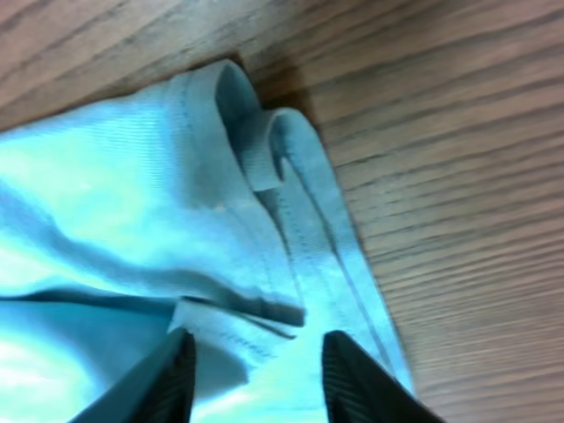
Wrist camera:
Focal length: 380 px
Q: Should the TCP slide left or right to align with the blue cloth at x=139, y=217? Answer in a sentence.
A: To grasp the blue cloth at x=139, y=217, the jaws have to slide left.
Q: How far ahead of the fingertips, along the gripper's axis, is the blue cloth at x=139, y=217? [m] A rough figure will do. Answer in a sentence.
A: Measured along the approach axis, the fingertips are short of the blue cloth at x=139, y=217 by 0.04 m.
